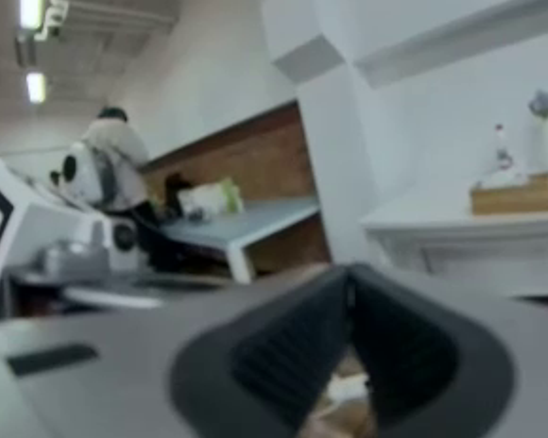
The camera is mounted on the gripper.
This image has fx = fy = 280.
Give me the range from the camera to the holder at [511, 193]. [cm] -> It's roughly 58.5 centimeters from the lens.
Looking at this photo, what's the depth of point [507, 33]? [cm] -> Somewhere near 77.1 centimeters.
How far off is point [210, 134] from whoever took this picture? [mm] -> It's roughly 2617 millimeters from the lens.
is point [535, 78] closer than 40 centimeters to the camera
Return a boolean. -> False
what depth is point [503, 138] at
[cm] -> Its depth is about 87.5 centimeters.
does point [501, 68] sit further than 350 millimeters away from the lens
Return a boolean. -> True
